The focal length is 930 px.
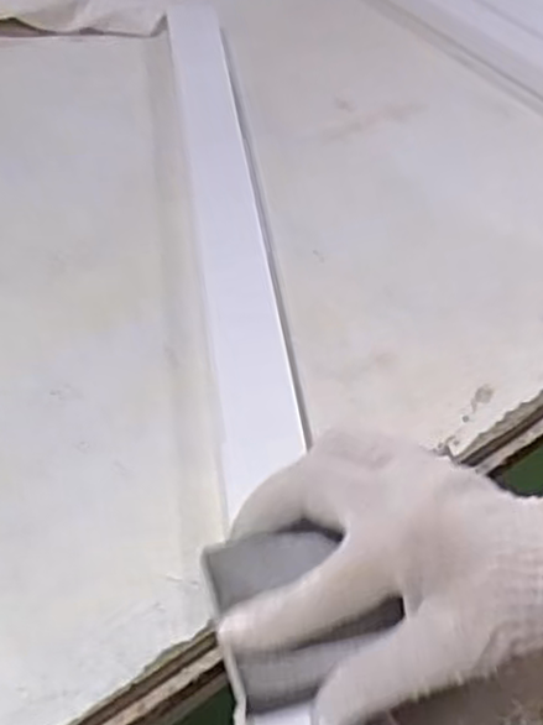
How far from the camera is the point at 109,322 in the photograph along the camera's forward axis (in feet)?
1.939

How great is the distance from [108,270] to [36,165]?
15.6 cm

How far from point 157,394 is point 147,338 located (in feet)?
0.156

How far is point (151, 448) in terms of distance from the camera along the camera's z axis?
1.704 ft

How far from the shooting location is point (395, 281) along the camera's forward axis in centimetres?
64.9

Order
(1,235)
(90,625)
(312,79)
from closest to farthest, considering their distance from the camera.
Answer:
1. (90,625)
2. (1,235)
3. (312,79)

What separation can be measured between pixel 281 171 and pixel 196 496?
1.093 feet

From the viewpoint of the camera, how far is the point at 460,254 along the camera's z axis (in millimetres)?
687

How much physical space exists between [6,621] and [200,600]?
0.092 metres

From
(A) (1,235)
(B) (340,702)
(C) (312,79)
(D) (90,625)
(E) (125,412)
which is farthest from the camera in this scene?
(C) (312,79)

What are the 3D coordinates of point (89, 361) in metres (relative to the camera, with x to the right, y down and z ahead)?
(-0.110, 0.000, 0.562)

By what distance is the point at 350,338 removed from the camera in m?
0.596

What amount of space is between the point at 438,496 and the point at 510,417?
19.2 cm

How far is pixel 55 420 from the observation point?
1.731 ft

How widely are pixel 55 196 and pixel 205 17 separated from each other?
1.072 ft

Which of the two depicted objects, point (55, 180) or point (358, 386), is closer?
point (358, 386)

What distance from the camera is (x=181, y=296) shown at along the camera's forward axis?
2.002 ft

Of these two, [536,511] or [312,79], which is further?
[312,79]

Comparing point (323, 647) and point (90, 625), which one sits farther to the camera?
point (90, 625)

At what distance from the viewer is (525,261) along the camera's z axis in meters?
0.682

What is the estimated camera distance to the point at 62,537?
47.0 cm

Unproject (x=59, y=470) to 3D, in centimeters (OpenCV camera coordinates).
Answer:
(-11.5, 5.9, 50.2)

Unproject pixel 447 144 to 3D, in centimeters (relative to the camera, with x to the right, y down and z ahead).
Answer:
(15.1, -18.7, 79.9)
